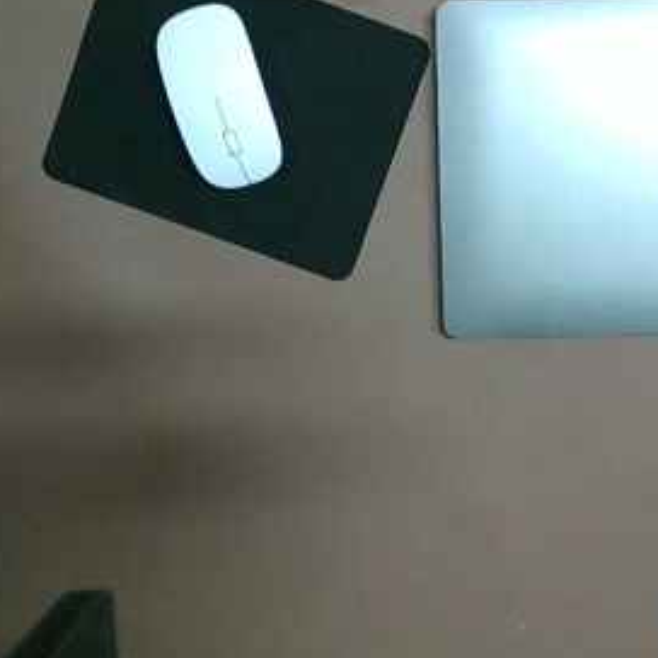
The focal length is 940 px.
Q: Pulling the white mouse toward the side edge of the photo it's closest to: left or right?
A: left
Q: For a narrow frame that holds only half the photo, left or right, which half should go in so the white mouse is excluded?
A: right
